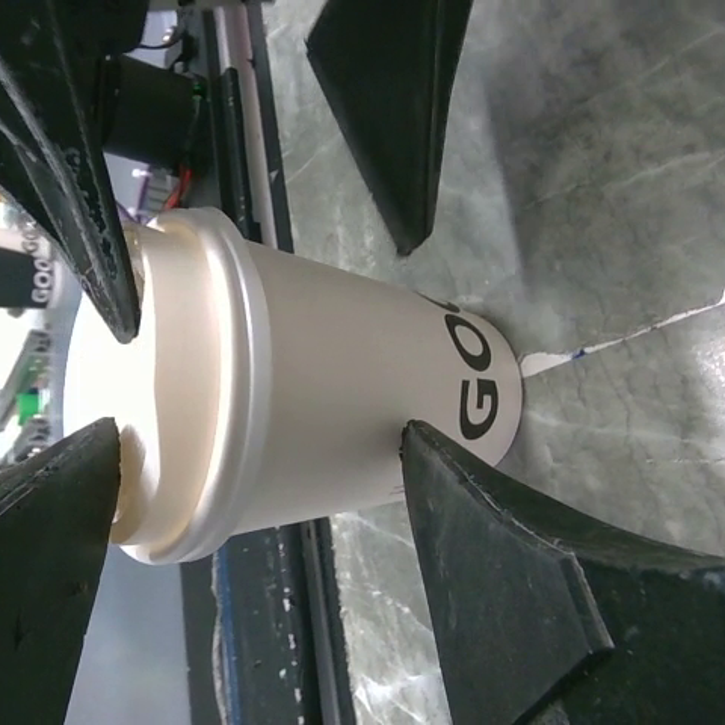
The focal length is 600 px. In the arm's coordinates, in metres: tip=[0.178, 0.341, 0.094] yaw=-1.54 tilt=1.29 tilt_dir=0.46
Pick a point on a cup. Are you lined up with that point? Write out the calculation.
Cup: pixel (271, 378)
Where the gripper would land if it went straight down: (263, 432)
Offset right in the picture ≈ 0.023 m
Offset up in the picture ≈ 0.010 m
Picture right, in the arm's axes = (cos(yaw), sin(yaw)) = (cos(-1.54), sin(-1.54)) = (0.031, -1.000)
Picture up, in the arm's axes = (-sin(yaw), cos(yaw)) = (1.000, 0.031)
Move = offset right · picture right + offset up · picture up = 0.023 · (0.031, -1.000) + 0.010 · (1.000, 0.031) = (0.011, -0.023) m
New position = tip + move = (0.178, 0.341) + (0.011, -0.023) = (0.189, 0.318) m
Length of the move = √(0.011² + (-0.023)²) = 0.025 m
Lined up (within 0.02 m)? 0.025 ≥ 0.02, so no
